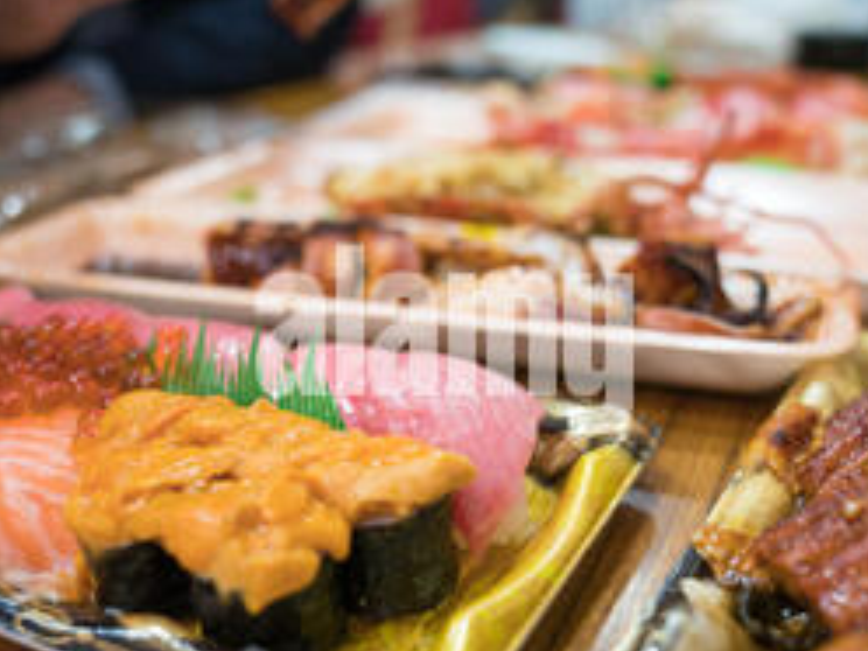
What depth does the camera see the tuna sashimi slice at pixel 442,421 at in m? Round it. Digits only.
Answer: 0.23
